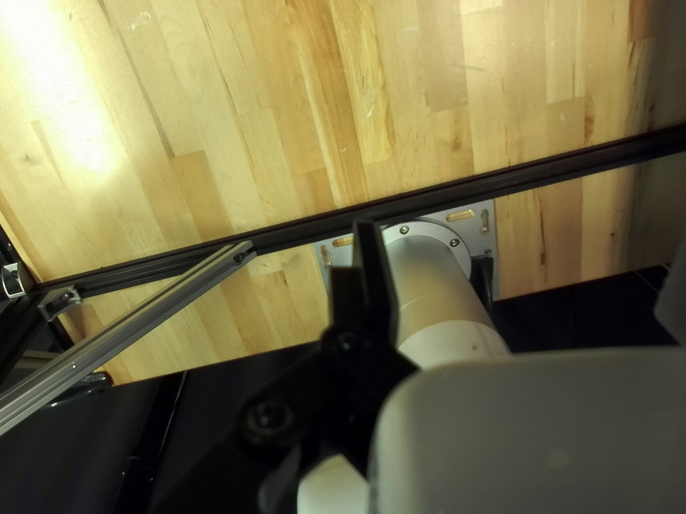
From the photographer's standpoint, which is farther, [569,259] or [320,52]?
[569,259]

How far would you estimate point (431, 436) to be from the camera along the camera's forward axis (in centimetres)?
6.8

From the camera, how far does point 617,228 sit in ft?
1.796

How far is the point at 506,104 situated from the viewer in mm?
474

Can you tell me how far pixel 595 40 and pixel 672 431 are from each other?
473 mm

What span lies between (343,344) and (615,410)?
48mm

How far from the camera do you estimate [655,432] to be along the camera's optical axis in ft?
0.224

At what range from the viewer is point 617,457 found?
65 mm

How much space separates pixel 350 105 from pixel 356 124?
0.72 inches

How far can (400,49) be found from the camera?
44.1 centimetres

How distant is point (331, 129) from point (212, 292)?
217 millimetres

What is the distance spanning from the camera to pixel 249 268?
53.3 cm

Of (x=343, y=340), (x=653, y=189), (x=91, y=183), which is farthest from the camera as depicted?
(x=653, y=189)

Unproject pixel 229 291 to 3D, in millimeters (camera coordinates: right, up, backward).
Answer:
(-124, -38, -545)

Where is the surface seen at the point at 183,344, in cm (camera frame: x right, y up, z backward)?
(-18.3, -10.0, -57.5)

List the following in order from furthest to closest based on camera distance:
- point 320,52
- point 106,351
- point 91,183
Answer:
point 91,183
point 320,52
point 106,351

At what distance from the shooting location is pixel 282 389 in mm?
98

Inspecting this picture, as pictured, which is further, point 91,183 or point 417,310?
point 91,183

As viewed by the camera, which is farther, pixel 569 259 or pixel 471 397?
pixel 569 259

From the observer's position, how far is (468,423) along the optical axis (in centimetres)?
6.9

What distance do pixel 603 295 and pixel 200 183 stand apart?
51.0 centimetres

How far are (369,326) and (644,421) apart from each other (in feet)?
0.168

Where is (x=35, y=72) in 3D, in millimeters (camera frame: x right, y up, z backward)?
(-262, 158, -418)
